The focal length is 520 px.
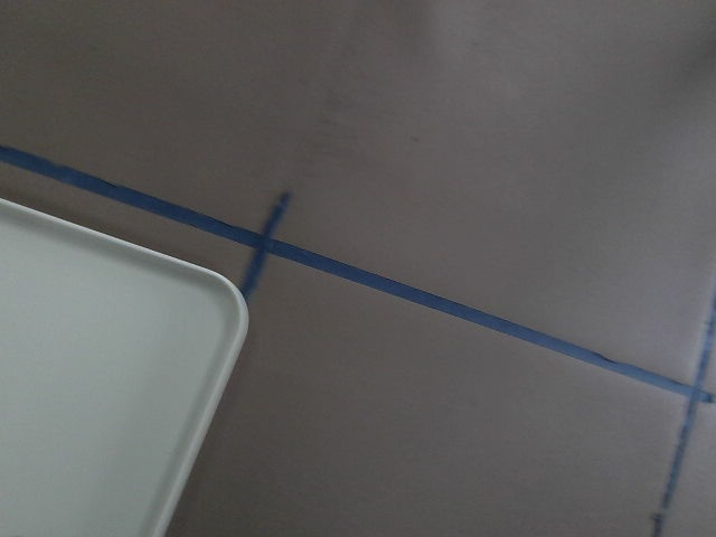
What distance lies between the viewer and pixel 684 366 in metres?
0.456

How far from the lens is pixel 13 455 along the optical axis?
0.979 ft

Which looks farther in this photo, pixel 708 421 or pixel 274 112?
pixel 708 421

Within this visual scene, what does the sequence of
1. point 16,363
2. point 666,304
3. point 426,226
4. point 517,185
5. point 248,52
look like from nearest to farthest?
1. point 16,363
2. point 248,52
3. point 426,226
4. point 517,185
5. point 666,304

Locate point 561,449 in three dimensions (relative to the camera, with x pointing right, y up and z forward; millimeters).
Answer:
(161, -141, 414)

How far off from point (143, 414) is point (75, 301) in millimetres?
80

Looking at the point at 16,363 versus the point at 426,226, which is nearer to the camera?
the point at 16,363

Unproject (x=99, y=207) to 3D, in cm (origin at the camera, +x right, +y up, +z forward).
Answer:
(-16.0, 3.9, 32.0)

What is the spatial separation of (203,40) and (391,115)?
0.138m

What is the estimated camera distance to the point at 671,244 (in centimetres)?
45.7

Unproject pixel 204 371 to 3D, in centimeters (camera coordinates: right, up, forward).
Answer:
(-9.8, -6.4, 33.1)

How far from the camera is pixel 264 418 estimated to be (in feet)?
1.131

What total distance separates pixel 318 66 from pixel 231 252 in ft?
0.476

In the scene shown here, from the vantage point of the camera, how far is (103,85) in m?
0.324

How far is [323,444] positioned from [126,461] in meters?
0.124

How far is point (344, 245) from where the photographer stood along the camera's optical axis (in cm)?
36.7

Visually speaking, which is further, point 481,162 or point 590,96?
point 590,96

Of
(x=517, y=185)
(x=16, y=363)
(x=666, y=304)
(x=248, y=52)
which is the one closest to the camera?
(x=16, y=363)

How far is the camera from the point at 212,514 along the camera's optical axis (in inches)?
13.07

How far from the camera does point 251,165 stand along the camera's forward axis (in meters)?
0.350

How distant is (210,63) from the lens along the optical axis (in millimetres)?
345

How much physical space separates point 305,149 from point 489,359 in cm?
20.8

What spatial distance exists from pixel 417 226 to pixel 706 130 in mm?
305
